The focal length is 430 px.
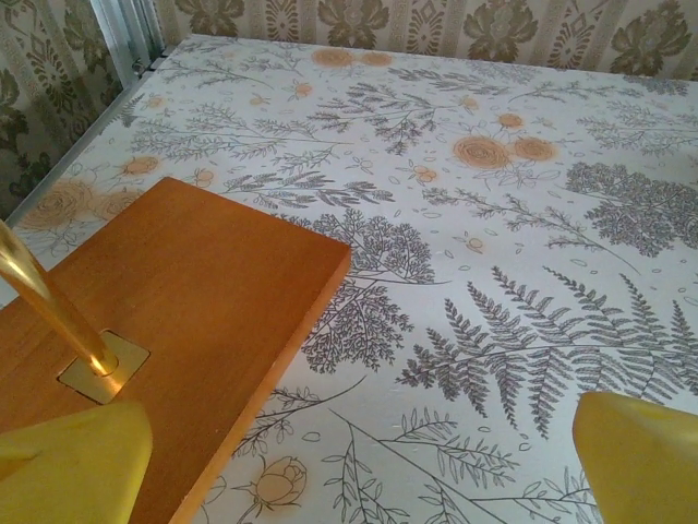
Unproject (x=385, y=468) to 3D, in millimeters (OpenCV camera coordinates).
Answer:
(13, 81, 166)

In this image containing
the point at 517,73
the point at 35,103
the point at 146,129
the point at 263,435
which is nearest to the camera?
the point at 263,435

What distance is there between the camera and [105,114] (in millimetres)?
358

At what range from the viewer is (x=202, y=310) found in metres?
0.189

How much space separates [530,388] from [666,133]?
0.908 feet

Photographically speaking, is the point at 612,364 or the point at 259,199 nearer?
the point at 612,364

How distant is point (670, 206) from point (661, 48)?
8.98 inches

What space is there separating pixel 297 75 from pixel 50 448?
35.8 centimetres

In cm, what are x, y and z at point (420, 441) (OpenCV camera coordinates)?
(2.8, 7.3, 17.3)

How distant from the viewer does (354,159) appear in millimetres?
294

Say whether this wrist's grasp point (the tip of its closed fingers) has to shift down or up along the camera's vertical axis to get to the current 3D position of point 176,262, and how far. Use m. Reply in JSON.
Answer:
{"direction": "up", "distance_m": 0.034}

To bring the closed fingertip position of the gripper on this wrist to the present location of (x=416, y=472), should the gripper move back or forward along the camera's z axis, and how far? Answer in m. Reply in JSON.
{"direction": "forward", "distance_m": 0.071}

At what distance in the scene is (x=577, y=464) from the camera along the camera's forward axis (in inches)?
6.67

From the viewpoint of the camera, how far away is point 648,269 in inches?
9.45

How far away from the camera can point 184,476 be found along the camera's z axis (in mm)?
144

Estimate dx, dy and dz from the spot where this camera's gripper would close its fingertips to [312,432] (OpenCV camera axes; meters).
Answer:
(-0.018, 0.035, 0.079)

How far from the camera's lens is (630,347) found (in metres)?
0.206

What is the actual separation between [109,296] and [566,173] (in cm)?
29.1

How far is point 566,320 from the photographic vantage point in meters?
0.215

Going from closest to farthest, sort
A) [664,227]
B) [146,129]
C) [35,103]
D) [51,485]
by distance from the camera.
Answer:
[51,485], [664,227], [146,129], [35,103]

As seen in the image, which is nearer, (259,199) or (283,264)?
(283,264)

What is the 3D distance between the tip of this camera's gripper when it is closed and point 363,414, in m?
0.090

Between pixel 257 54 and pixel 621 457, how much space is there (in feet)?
1.364

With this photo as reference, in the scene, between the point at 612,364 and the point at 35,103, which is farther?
the point at 35,103

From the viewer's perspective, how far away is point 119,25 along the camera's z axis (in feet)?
1.327

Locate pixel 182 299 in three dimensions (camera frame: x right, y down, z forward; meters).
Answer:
(-0.077, 0.017, 0.192)

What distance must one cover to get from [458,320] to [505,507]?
0.083m
